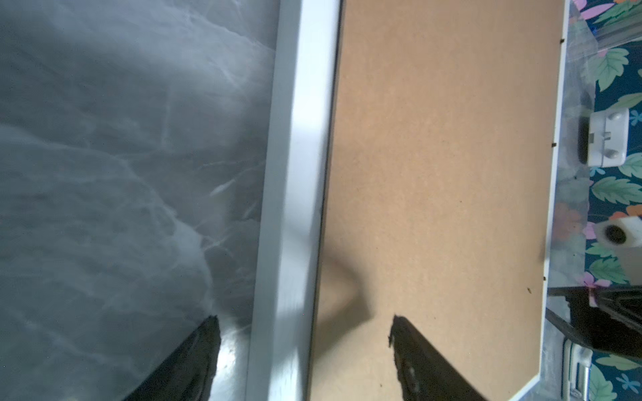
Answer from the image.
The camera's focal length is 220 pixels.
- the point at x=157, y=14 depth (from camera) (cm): 8.3
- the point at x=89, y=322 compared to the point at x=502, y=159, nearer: point at x=89, y=322
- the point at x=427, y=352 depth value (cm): 7.1
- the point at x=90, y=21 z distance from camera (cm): 7.4
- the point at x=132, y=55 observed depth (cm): 8.0
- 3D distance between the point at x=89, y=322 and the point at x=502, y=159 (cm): 25.6
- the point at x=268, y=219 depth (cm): 10.1
